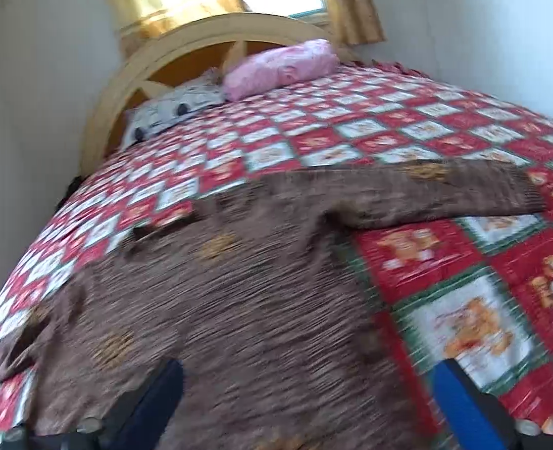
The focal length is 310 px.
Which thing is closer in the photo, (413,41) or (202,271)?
(202,271)

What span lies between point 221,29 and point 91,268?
64.86 inches

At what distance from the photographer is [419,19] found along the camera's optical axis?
162.0 centimetres

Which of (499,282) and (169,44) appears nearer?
(499,282)

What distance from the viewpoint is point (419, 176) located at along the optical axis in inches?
12.83

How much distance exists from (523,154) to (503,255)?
0.236 metres

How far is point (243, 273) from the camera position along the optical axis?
0.289 meters

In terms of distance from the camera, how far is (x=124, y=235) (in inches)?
20.73

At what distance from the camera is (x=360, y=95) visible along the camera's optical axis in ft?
2.767

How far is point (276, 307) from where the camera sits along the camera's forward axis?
0.788 ft

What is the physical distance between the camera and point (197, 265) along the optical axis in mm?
341

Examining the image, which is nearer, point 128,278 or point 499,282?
point 499,282

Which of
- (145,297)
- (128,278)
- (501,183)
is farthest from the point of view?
(128,278)

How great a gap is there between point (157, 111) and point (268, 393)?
1.633m

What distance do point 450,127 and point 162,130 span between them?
1.384 meters

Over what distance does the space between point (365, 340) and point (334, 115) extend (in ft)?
2.087

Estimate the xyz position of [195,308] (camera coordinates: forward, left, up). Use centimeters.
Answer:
(28.0, 7.8, -7.6)

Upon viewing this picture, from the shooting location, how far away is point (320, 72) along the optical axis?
1.342 meters

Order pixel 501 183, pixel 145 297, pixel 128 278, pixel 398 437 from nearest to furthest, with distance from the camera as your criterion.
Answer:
pixel 398 437 → pixel 501 183 → pixel 145 297 → pixel 128 278

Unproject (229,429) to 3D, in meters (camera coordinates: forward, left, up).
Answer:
(0.172, 0.035, -0.134)

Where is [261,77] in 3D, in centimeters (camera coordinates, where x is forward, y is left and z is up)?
(138.3, 8.6, 71.6)

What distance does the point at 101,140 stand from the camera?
68.69 inches

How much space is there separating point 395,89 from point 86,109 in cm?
185.0
